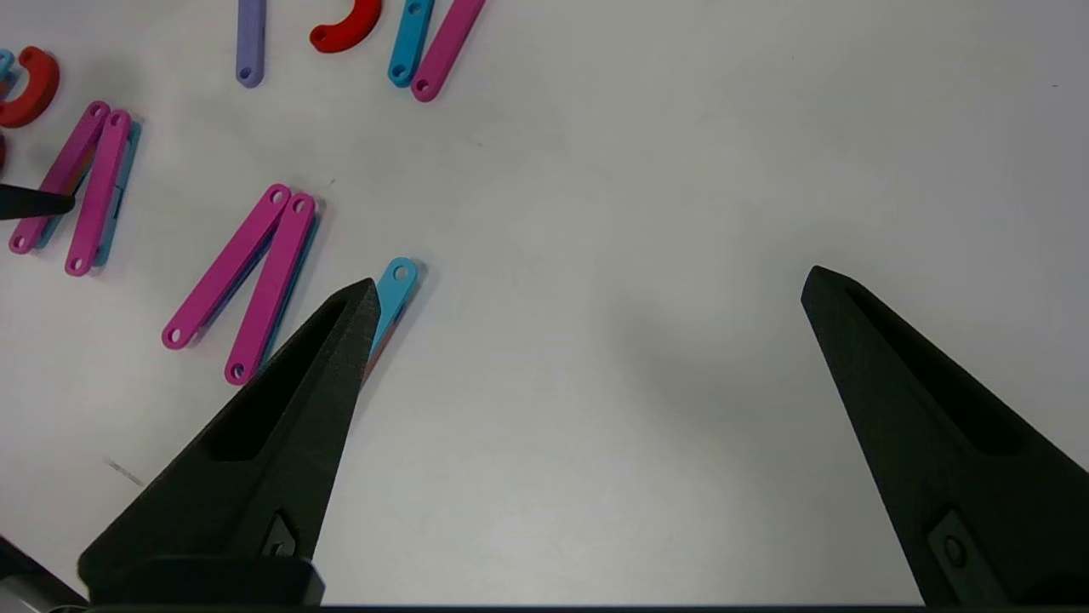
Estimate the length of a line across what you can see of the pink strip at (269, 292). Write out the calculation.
Actual size ≈ 13.0 cm
Edge pixels: (236, 384), (306, 194)
Apparent size = sqrt((306 - 236)^2 + (384 - 194)^2) = 202 px
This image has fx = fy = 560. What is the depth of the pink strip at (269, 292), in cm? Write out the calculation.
Distance = focal length * actual size / apparent size = 560 * 13.0 / 202 = 36.0 cm
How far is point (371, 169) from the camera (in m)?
0.371
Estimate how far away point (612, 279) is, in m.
0.321
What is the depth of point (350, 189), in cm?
37.1
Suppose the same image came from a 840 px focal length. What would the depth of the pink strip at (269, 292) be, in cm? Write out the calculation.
Distance = focal length * actual size / apparent size = 840 * 13.0 / 202 = 54.1 cm
